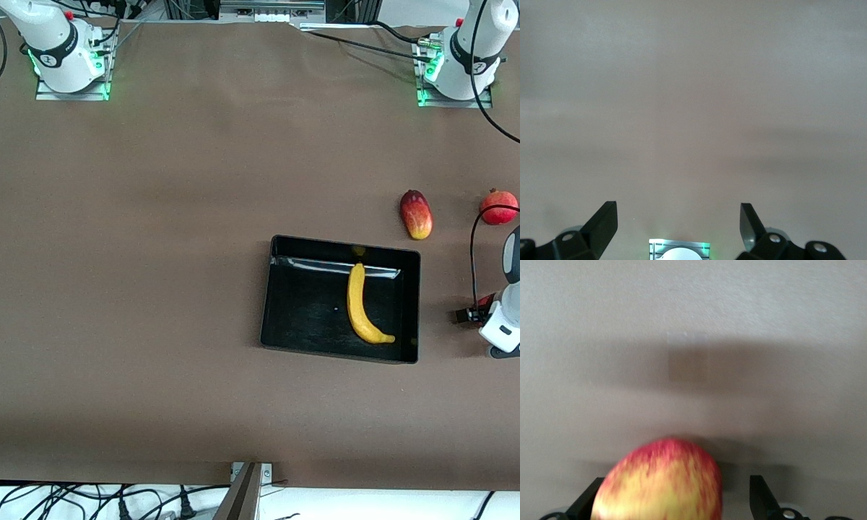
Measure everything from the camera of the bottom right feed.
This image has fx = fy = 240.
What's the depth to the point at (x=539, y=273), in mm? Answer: 142 mm
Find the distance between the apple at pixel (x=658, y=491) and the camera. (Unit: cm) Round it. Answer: 10 cm
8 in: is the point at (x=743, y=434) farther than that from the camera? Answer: No
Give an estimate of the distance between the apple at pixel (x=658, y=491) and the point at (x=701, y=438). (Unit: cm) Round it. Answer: 6 cm
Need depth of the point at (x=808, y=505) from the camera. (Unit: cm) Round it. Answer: 15 cm
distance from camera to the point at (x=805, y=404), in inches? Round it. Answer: 5 in
